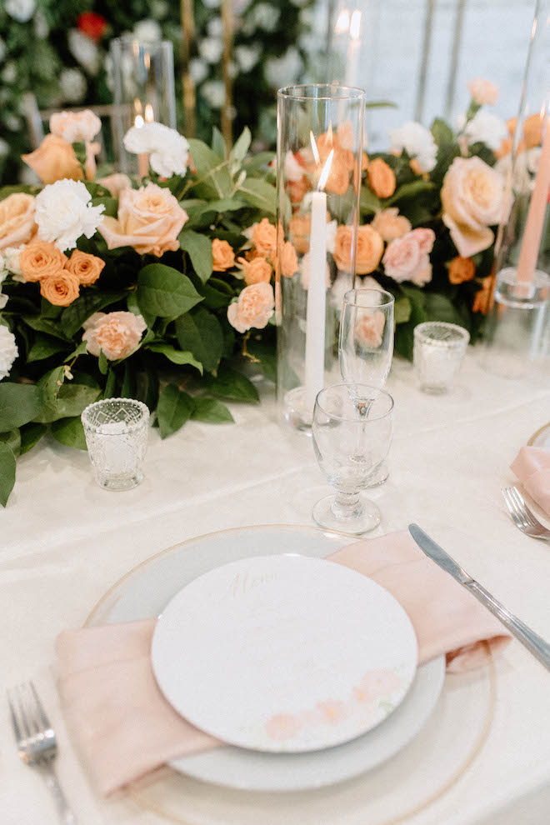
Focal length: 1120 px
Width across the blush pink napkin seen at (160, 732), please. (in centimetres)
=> around 10.6 centimetres
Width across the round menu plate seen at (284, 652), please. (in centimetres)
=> around 20.2 centimetres
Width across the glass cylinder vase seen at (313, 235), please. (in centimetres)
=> around 8.1 centimetres
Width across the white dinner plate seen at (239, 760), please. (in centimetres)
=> around 22.2 centimetres
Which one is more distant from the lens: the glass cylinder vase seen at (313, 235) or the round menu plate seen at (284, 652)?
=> the glass cylinder vase
